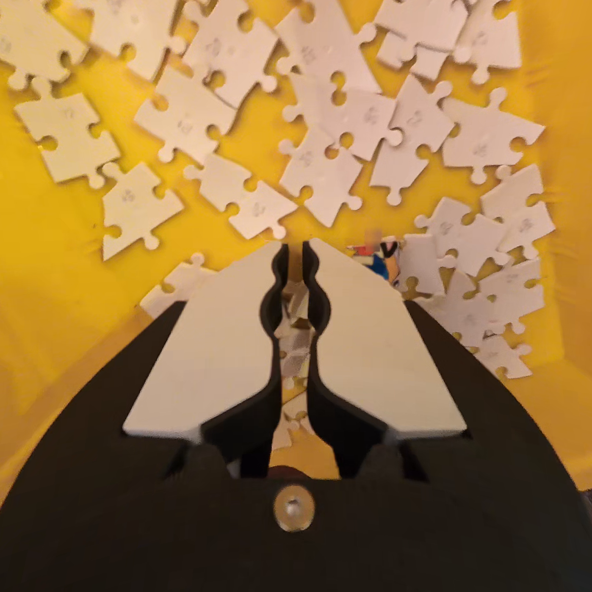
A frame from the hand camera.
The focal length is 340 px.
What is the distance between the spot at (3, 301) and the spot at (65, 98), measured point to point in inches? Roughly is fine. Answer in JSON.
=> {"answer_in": 3}
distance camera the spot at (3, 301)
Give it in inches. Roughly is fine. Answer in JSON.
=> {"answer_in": 4}
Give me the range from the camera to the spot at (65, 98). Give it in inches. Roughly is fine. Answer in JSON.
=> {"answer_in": 5}
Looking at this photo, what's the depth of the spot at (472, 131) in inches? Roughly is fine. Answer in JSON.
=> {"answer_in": 5}
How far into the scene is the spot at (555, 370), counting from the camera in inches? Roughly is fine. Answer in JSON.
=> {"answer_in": 6}
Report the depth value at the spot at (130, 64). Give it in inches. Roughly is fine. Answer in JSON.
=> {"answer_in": 4}
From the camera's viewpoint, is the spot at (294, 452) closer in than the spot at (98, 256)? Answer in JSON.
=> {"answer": false}
